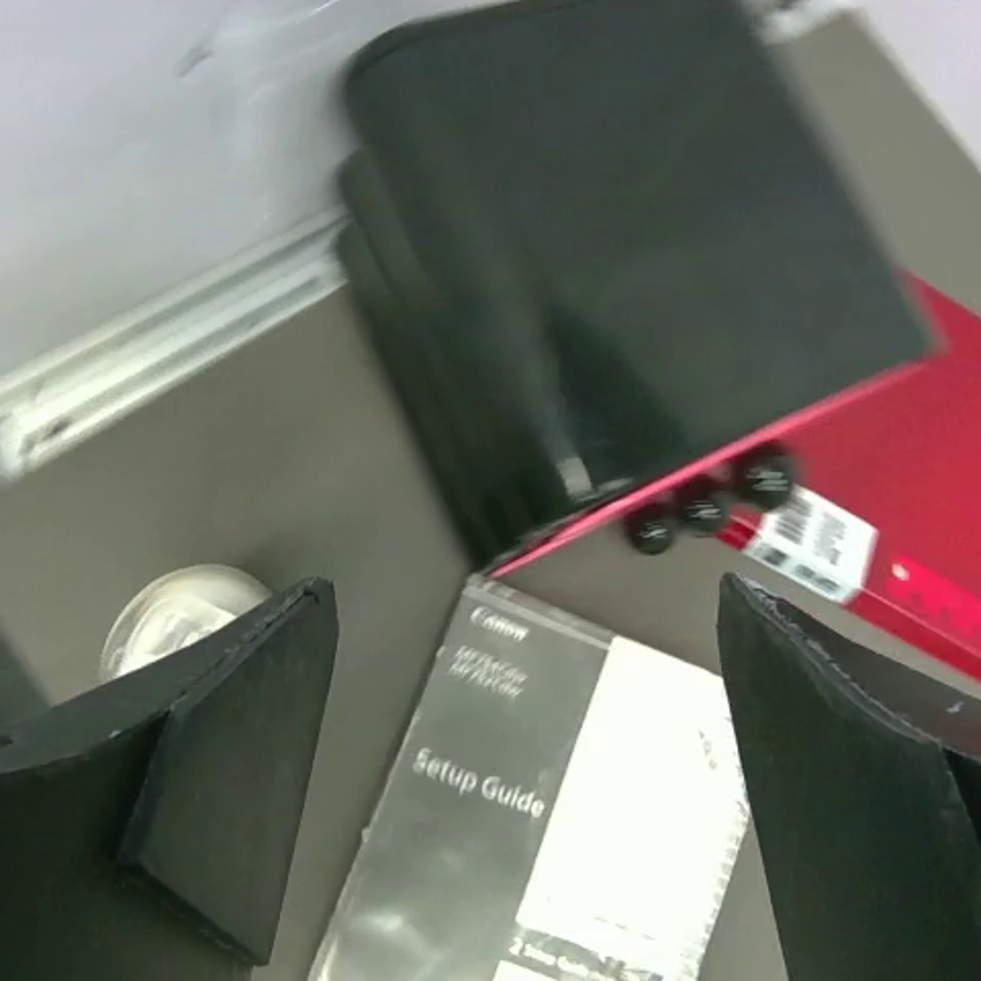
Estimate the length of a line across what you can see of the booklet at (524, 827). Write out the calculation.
Actual size ≈ 17.9 cm
Endpoints: (392, 776), (717, 902)
Size in pixels = sqrt((717 - 392)^2 + (902 - 776)^2) = 349 px
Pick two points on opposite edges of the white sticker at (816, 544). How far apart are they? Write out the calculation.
Actual size ≈ 5.3 cm
Endpoints: (797, 579), (837, 506)
Size in pixels = sqrt((837 - 797)^2 + (579 - 506)^2) = 83 px
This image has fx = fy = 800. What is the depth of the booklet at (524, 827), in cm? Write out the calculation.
Distance from the camera = focal length * actual size / size in pixels = 800 * 17.9 / 349 = 41.0 cm
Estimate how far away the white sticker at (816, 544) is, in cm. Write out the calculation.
Distance from the camera = focal length * actual size / size in pixels = 800 * 5.3 / 83 = 51.1 cm
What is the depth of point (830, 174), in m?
0.320
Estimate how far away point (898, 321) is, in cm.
31.1
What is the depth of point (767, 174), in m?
0.312
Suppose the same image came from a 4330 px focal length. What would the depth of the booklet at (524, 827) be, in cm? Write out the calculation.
Distance from the camera = focal length * actual size / size in pixels = 4330 * 17.9 / 349 = 222.1 cm
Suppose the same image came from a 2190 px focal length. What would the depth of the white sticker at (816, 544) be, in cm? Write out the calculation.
Distance from the camera = focal length * actual size / size in pixels = 2190 * 5.3 / 83 = 139.8 cm
